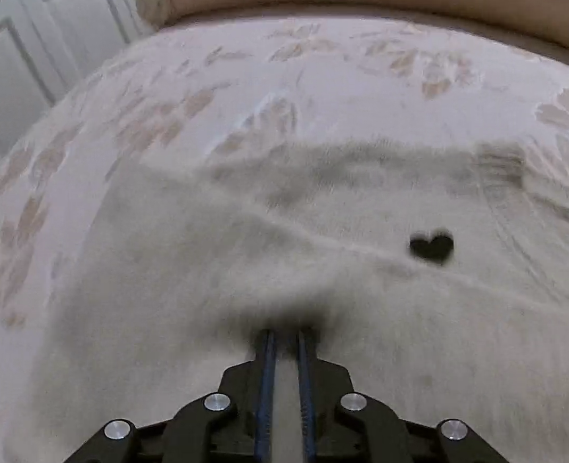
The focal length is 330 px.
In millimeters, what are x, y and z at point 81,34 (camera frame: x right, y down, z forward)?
(-697, -702, 823)

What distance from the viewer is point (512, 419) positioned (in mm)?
79

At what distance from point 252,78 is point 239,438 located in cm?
25.9

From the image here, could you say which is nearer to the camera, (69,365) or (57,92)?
(69,365)

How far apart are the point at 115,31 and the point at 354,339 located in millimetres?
1321

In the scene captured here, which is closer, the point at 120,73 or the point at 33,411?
the point at 33,411

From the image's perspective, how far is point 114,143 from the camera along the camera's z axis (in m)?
0.23

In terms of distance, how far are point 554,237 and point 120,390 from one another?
20.4cm

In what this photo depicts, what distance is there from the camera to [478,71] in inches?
8.73

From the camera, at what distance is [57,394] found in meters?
0.11

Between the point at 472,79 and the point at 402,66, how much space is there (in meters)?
0.06

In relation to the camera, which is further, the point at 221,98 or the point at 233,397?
the point at 221,98

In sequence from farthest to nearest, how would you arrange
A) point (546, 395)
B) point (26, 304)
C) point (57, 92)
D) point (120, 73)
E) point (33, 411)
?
point (57, 92) > point (120, 73) > point (26, 304) > point (33, 411) > point (546, 395)

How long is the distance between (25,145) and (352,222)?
36.8 cm

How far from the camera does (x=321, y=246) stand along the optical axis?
0.398ft

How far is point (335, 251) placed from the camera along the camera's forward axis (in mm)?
119

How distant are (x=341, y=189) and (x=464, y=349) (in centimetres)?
8.4

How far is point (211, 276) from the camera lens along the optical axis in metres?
0.12

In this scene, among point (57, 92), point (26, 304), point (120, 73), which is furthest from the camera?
point (57, 92)

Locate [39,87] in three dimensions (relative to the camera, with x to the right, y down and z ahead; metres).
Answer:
(-0.787, -0.486, 0.762)

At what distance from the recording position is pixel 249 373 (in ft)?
0.29

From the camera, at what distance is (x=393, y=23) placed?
0.30m

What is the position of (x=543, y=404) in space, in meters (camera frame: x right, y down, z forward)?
(0.094, 0.060, 0.078)
